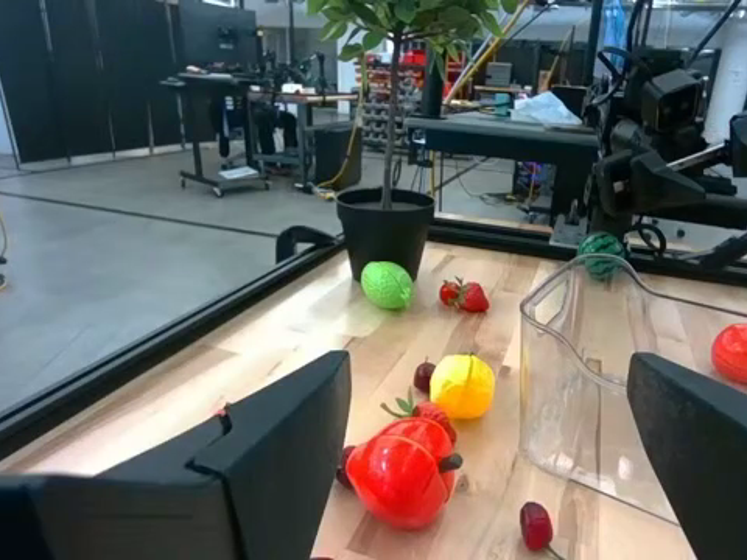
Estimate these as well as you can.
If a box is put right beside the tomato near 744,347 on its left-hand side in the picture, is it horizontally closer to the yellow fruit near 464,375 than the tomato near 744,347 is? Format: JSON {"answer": "yes"}
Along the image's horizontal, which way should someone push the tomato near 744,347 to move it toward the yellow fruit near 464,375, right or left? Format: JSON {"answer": "left"}
